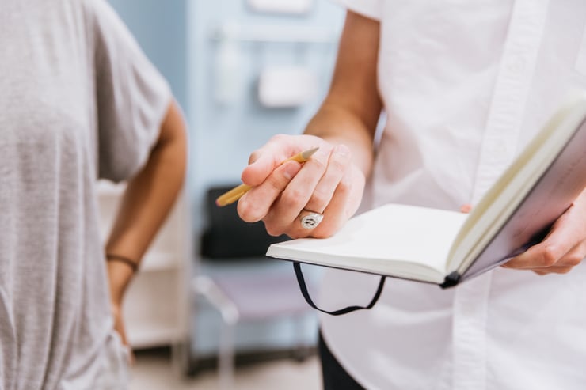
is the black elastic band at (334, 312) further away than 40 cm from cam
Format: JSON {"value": true}
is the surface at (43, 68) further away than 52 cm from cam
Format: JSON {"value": true}
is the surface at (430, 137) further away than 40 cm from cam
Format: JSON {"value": true}
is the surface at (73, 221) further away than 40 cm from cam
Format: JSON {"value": true}
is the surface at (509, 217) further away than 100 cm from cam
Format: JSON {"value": false}
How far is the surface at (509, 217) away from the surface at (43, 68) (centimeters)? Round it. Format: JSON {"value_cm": 47}
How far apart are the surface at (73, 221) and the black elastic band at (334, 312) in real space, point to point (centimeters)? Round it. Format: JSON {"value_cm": 29}
